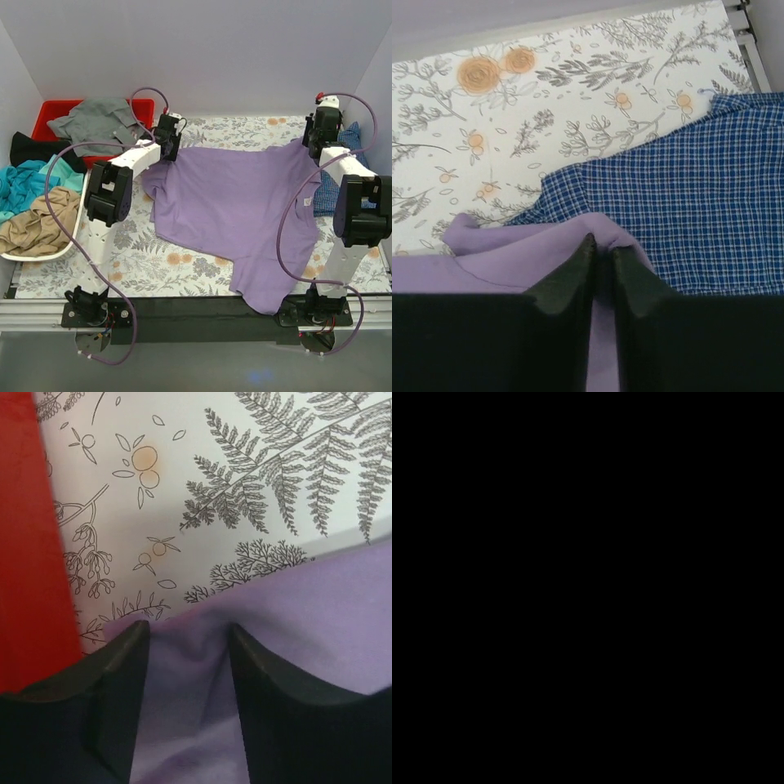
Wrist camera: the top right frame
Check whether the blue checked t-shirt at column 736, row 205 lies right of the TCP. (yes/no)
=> Yes.
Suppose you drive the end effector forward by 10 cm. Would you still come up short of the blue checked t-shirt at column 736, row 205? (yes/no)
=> No.
